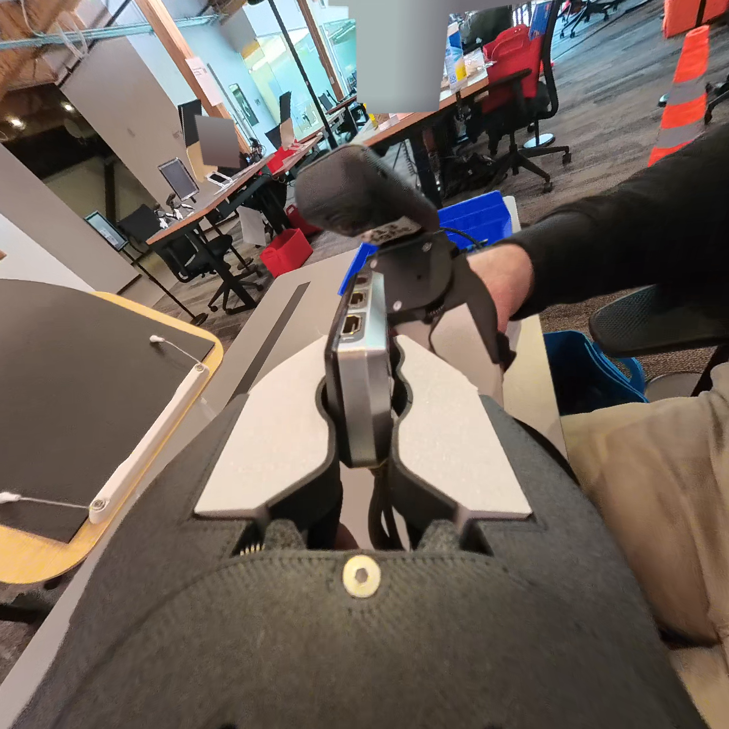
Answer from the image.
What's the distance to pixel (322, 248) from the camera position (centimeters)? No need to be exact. 313cm
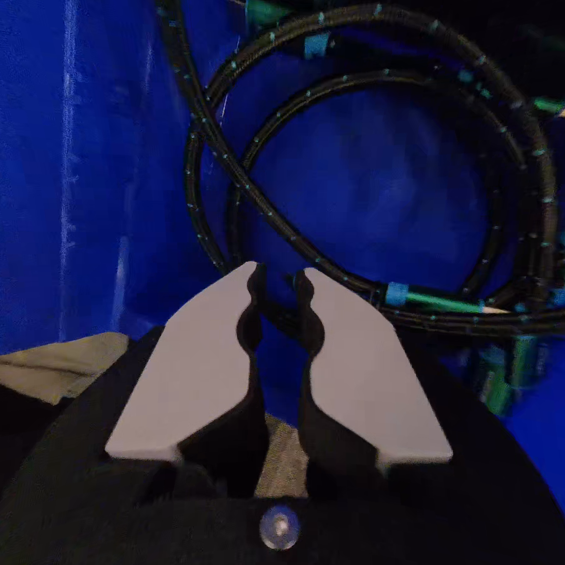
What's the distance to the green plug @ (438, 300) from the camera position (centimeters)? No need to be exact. 12cm
